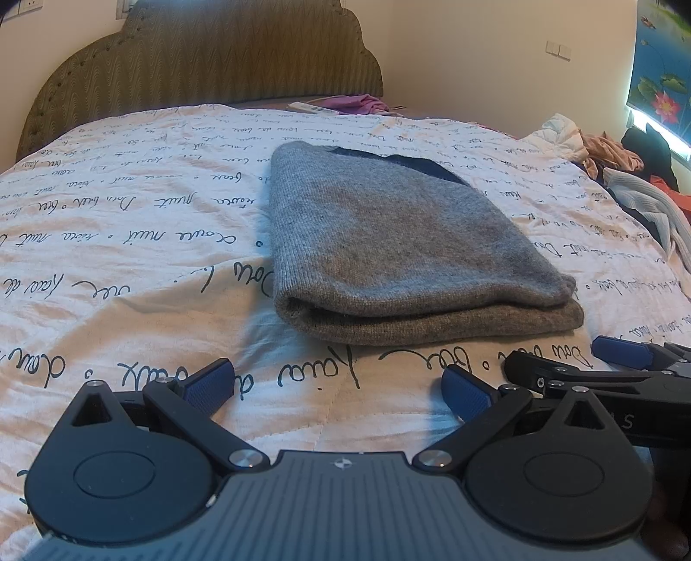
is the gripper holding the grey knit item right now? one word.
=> no
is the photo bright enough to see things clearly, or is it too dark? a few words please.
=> bright enough to see clearly
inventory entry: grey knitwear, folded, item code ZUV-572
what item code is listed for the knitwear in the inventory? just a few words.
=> ZUV-572
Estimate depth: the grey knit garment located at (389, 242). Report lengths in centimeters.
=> 19.5
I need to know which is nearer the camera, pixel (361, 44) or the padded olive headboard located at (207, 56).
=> padded olive headboard located at (207, 56)
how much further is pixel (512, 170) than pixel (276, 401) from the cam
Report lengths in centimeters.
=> 40.7
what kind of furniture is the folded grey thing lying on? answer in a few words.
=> a bed
